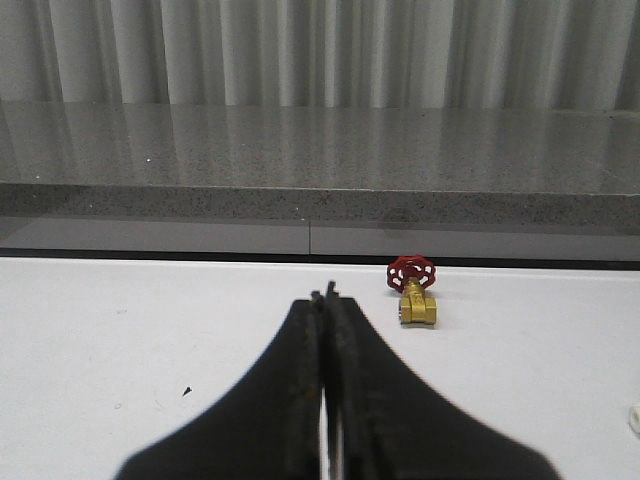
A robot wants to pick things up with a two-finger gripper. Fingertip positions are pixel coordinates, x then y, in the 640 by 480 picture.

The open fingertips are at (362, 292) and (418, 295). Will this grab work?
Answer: No

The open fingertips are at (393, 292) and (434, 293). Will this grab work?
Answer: Yes

